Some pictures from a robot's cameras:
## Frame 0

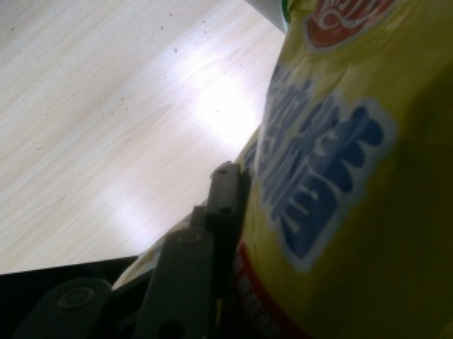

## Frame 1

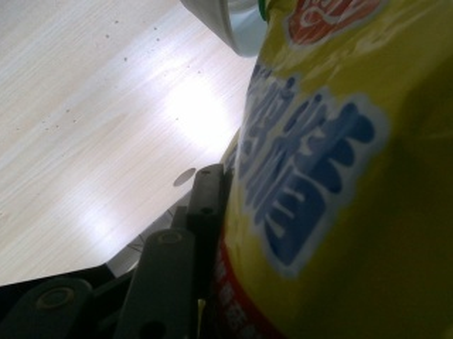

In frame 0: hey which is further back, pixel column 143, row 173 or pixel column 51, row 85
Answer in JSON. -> {"result": "pixel column 143, row 173"}
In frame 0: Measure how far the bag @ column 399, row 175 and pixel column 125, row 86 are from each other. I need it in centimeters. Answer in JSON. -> {"result_cm": 23.4}
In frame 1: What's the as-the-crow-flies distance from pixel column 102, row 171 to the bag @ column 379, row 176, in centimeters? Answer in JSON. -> {"result_cm": 29.1}
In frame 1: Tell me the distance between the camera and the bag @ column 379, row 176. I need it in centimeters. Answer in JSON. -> {"result_cm": 4.8}
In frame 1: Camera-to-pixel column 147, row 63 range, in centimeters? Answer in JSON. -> {"result_cm": 23.8}
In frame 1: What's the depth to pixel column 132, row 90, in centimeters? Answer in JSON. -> {"result_cm": 24.9}
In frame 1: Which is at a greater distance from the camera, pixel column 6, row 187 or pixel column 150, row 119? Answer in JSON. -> {"result": "pixel column 150, row 119"}
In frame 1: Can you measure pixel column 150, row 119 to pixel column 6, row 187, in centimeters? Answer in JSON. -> {"result_cm": 12.8}
